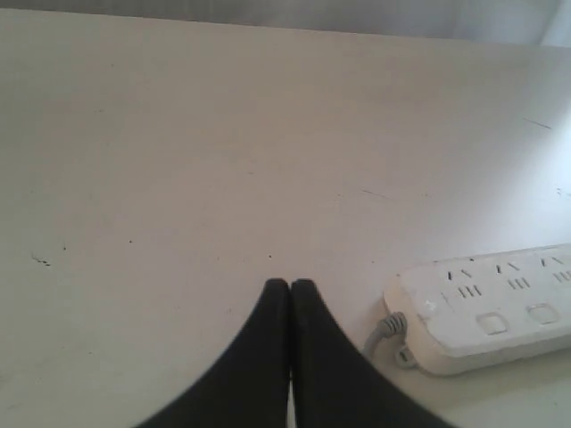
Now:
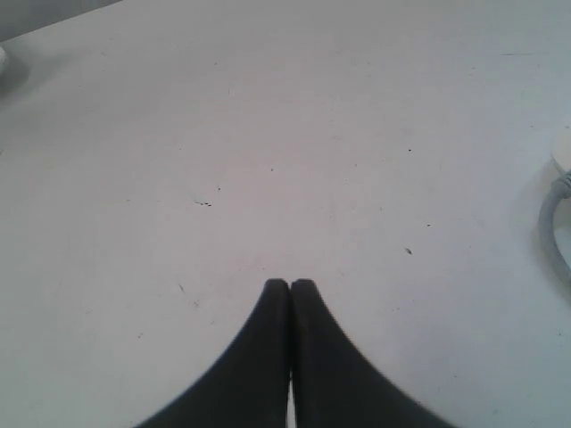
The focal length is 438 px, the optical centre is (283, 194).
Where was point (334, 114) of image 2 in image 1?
[210, 200]
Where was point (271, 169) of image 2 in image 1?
[131, 241]
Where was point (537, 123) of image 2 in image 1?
[377, 261]
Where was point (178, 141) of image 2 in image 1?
[35, 181]
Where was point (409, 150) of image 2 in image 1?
[270, 256]
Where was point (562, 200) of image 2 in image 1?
[383, 338]
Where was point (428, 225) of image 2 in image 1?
hidden
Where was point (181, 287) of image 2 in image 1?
out of view
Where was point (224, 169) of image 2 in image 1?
[78, 228]
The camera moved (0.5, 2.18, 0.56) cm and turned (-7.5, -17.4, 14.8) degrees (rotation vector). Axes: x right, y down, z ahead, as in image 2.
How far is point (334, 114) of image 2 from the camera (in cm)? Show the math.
In image 1: (210, 200)
Lens distortion: small
Without the rotation = (210, 200) rotated by (7.5, 17.4, -14.8) degrees = (339, 144)
Parallax in y = 144 - 114 = 30 px
Pixels from centre = 144 - 194 = -50 px
Depth = (focal length * move down - pixels from centre * move ahead) / parallax = (438 * 2.18 - (-50) * 0.56) / 30 = (954.84 - (-28)) / 30 = 982.84 / 30 = 32.8 cm
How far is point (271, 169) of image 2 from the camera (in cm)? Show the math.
In image 1: (131, 241)
Lens distortion: small
Without the rotation = (131, 241) rotated by (7.5, 17.4, -14.8) degrees = (278, 201)
Parallax in y = 201 - 169 = 32 px
Pixels from centre = 201 - 194 = 7 px
Depth = (focal length * move down - pixels from centre * move ahead) / parallax = (438 * 2.18 - 7 * 0.56) / 32 = (954.84 - 3.92) / 32 = 950.92 / 32 = 29.7 cm
